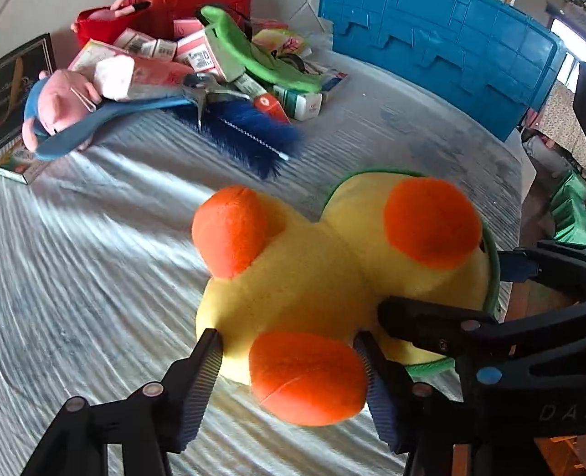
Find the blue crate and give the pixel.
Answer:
(445, 37)

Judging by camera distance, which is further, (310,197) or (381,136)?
(381,136)

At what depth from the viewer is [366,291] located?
0.363 ft

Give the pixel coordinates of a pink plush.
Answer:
(59, 100)

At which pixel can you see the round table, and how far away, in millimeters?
[59,274], 174 millimeters

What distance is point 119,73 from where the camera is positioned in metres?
0.23

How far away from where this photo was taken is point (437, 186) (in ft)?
0.35

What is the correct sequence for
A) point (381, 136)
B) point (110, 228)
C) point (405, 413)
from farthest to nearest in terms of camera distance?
point (381, 136) → point (110, 228) → point (405, 413)

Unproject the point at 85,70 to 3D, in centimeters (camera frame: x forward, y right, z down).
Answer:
(24.3, -26.8, -23.1)

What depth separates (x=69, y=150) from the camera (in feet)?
0.60

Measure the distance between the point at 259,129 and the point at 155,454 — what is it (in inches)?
11.46

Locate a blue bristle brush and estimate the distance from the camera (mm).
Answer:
(254, 137), 281 mm

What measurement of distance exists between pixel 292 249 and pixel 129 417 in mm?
88

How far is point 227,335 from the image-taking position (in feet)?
0.36

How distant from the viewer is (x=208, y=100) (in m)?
0.29

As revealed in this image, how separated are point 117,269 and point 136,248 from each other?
0.93 inches

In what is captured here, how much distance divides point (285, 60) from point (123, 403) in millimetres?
487

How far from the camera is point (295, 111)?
341 mm

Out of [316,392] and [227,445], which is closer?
[316,392]

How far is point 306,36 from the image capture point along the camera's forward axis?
0.76 meters

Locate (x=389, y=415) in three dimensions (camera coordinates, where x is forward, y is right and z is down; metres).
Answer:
(0.063, 0.027, 0.048)
